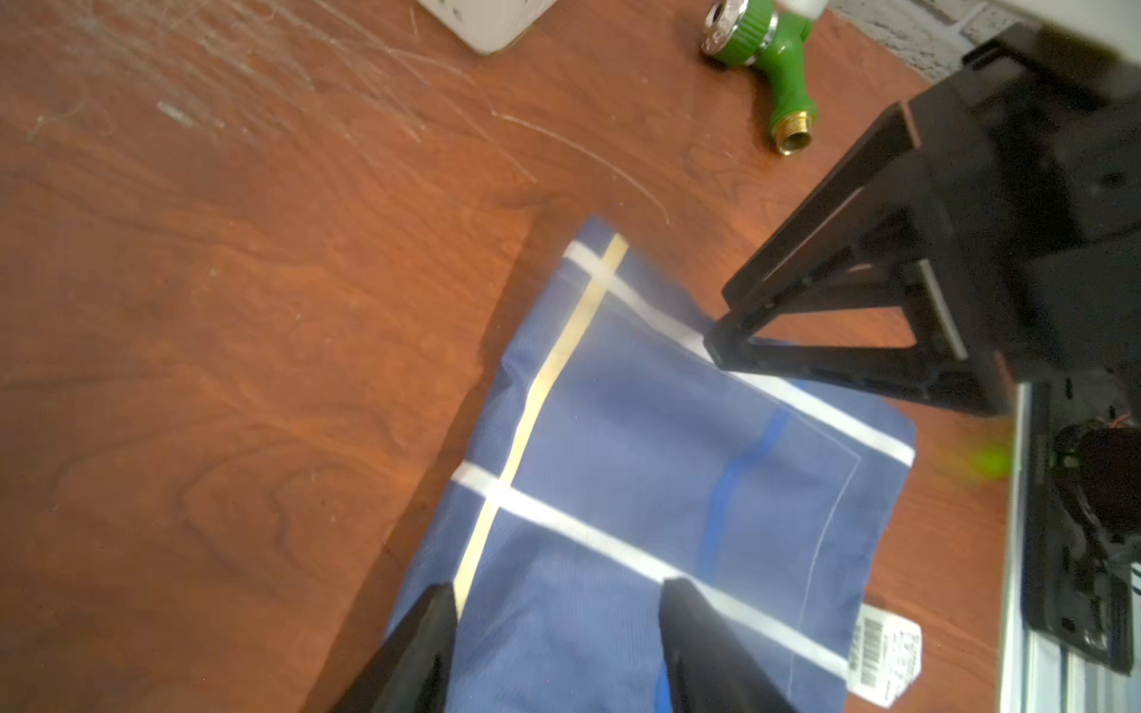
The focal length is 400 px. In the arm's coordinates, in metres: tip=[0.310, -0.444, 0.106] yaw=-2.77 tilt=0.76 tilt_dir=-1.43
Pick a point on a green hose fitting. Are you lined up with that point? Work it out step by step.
Green hose fitting: pixel (788, 74)
Going straight down, the gripper lands at: (522, 536)
Error right in the image ≈ 0.162 m
Error up in the image ≈ 0.260 m
Image right, in the arm's axes = (cos(yaw), sin(yaw)) = (cos(-2.77), sin(-2.77)) = (-0.932, -0.363)
Image up, in the arm's axes = (-sin(yaw), cos(yaw)) = (0.363, -0.932)
Move = error right × image right + error up × image up = 0.162 × (-0.932, -0.363) + 0.260 × (0.363, -0.932) = (-0.057, -0.301) m
Target = tip + move = (0.310, -0.444) + (-0.057, -0.301) = (0.253, -0.745) m
Distance to move = √((-0.057)² + (-0.301)²) = 0.306 m
Lined up (within 0.02 m)? 0.306 ≥ 0.02, so no
